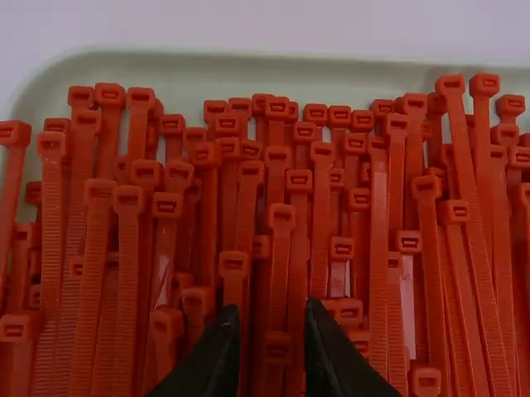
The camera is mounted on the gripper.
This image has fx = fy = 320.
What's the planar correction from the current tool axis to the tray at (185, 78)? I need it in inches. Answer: It's 1.4 inches to the left and 2.4 inches up.
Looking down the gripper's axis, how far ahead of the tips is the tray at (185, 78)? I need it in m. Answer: Around 0.069 metres to go.
